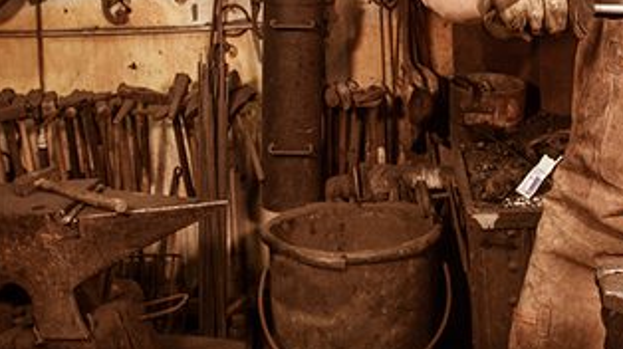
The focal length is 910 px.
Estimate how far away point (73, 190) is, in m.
2.91
